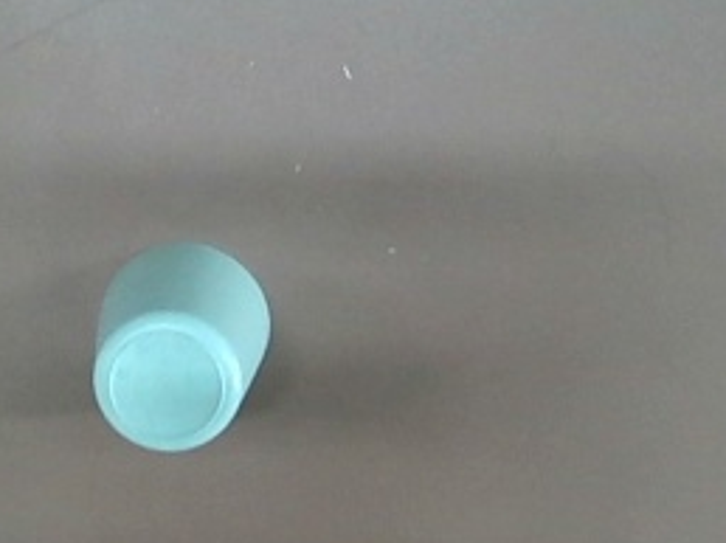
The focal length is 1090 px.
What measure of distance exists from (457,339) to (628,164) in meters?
0.106

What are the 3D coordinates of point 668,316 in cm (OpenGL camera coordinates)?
(13.5, -2.0, -50.5)

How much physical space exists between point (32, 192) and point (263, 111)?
0.353 feet

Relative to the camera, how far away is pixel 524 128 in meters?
0.479

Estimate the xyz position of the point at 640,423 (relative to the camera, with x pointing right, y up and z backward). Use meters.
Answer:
(0.126, -0.070, -0.516)

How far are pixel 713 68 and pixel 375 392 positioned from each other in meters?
0.202

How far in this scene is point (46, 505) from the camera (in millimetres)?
504

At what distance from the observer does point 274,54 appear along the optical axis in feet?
1.519

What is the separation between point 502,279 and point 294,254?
0.093 m

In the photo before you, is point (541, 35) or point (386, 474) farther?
point (386, 474)

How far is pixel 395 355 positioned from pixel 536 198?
0.307ft

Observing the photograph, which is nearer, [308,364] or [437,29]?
[437,29]

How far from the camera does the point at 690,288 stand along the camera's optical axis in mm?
502

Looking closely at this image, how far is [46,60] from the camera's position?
456mm

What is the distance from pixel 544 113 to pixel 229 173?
0.138 m

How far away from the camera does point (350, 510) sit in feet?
1.694

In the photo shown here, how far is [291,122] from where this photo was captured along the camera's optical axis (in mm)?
471

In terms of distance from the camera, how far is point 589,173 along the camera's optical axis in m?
0.486

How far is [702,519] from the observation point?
0.531m

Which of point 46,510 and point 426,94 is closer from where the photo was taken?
point 426,94

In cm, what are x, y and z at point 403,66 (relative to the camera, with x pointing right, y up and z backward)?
(1.6, 8.7, -46.9)
